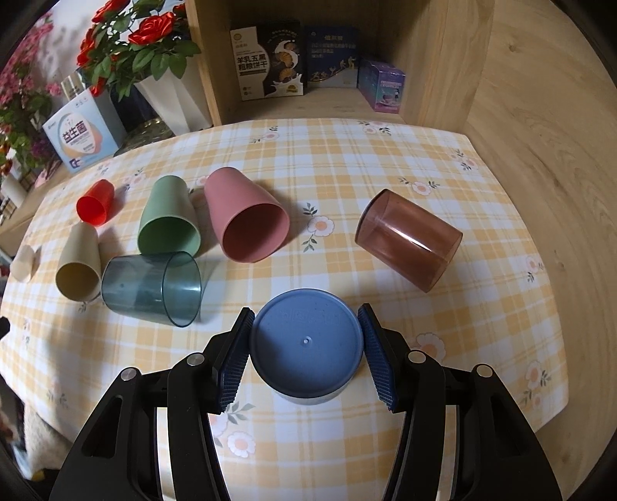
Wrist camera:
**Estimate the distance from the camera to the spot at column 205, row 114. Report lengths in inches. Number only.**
16.4

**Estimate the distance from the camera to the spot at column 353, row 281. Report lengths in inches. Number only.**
9.1

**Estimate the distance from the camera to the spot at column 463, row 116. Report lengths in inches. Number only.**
14.7

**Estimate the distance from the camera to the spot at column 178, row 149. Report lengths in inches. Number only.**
15.1

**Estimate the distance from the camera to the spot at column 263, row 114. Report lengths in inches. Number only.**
18.9

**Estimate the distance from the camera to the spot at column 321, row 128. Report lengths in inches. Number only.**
15.4

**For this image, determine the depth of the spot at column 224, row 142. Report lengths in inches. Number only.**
14.9

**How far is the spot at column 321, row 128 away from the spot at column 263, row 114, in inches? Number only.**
7.1

